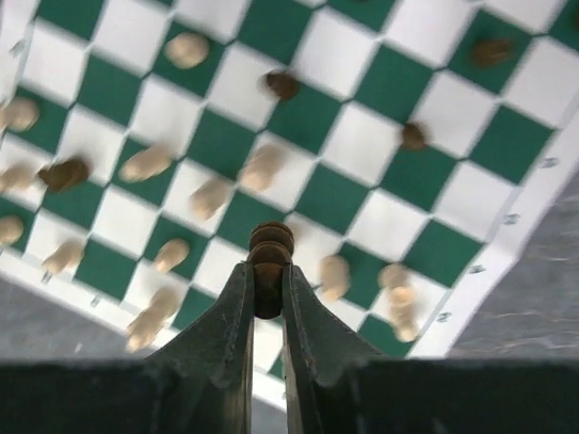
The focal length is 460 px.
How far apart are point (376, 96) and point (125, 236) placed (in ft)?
0.586

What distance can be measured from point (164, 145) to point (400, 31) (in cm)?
14.9

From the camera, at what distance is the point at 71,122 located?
0.909ft

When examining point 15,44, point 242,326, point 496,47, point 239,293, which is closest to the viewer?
point 242,326

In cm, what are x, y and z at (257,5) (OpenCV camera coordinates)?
(-1.8, -11.6, 25.1)

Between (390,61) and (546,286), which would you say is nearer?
(390,61)

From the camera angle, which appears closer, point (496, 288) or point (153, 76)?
point (153, 76)

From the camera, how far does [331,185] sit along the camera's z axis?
0.275 metres

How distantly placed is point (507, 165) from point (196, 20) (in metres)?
0.194

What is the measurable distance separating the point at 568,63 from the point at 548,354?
17.7 centimetres

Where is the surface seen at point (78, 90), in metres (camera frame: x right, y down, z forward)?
(-0.127, -0.076, 0.271)

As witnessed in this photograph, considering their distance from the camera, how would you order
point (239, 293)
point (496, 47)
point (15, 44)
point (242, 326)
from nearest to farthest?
point (242, 326) → point (239, 293) → point (496, 47) → point (15, 44)

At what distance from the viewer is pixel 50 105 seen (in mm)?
275

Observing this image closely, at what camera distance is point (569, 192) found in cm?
26.7

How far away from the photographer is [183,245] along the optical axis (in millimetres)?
291

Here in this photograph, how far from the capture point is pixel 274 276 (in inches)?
5.29

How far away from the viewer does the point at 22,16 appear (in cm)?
26.2

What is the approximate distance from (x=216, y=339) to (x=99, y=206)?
234mm

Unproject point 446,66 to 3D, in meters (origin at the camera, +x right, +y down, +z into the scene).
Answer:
(0.085, -0.082, 0.253)

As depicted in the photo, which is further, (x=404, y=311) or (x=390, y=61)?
(x=404, y=311)

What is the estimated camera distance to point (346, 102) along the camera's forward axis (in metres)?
0.262

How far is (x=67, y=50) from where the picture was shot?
26.5cm

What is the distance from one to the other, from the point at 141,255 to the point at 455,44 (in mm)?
226
